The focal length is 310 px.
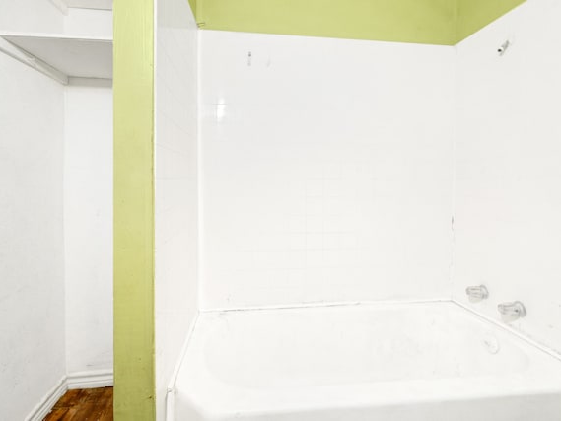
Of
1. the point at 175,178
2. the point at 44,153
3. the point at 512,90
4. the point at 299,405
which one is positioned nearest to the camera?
the point at 299,405

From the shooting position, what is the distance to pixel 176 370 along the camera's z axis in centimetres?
113

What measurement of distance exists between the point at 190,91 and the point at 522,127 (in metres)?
1.52

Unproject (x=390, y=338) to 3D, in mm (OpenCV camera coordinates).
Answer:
(612, 709, 1668)

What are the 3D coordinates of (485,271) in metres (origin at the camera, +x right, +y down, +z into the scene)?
(1.07, 0.32, 1.56)

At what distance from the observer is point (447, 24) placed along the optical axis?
1.75 m

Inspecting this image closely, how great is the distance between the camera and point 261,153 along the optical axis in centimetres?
167

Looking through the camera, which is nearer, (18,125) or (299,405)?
(299,405)

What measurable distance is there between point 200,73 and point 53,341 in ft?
5.58

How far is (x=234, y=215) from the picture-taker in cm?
168

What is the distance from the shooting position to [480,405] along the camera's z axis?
3.22 feet

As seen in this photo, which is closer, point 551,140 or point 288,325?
point 551,140

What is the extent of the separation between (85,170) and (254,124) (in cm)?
108

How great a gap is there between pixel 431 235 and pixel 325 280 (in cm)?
69

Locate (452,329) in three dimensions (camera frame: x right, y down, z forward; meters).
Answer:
(0.91, 0.63, 1.59)

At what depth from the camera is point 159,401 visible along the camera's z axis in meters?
0.92

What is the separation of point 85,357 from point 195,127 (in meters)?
1.57

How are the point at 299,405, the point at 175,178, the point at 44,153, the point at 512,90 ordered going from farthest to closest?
1. the point at 44,153
2. the point at 512,90
3. the point at 175,178
4. the point at 299,405

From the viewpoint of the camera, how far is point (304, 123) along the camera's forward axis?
168 centimetres

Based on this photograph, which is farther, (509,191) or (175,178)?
(509,191)

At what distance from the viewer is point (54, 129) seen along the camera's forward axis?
1745mm

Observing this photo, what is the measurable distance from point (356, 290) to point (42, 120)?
1923 millimetres

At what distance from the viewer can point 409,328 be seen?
1.69 m
